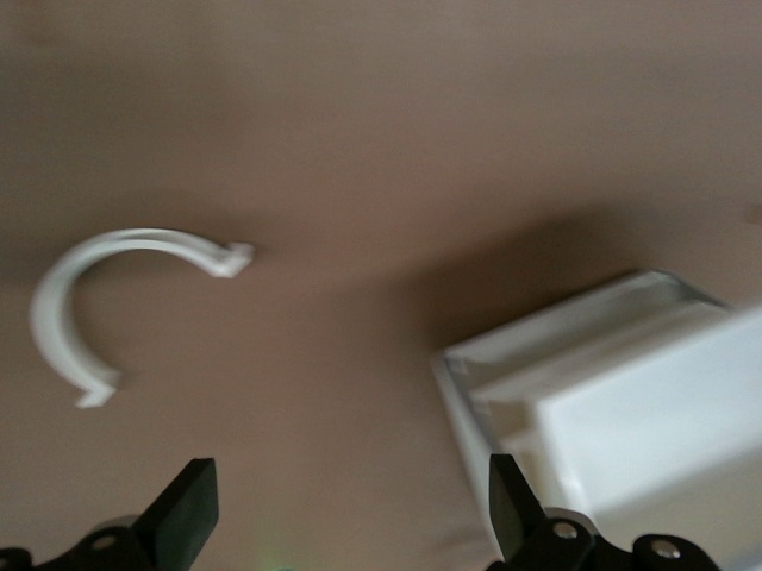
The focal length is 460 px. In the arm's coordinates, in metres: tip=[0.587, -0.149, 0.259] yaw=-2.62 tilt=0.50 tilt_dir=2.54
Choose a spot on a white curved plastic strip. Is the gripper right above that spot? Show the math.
White curved plastic strip: at (62, 347)
Where the gripper would land: (297, 209)
Gap right in the image ≈ -0.205 m
Gap up in the image ≈ -0.089 m
Image right, in the arm's axes = (cos(yaw), sin(yaw)) = (cos(-2.62), sin(-2.62)) = (-0.867, -0.498)
Image up, in the arm's axes = (-sin(yaw), cos(yaw)) = (0.498, -0.867)
Move = gap right × image right + gap up × image up = -0.205 × (-0.867, -0.498) + (-0.089) × (0.498, -0.867) = (0.133, 0.179) m
New position = tip + move = (0.587, -0.149) + (0.133, 0.179) = (0.720, 0.030) m
Length of the move = √(0.133² + 0.179²) = 0.223 m
Lined up (within 0.02 m)? 0.223 ≥ 0.02, so no
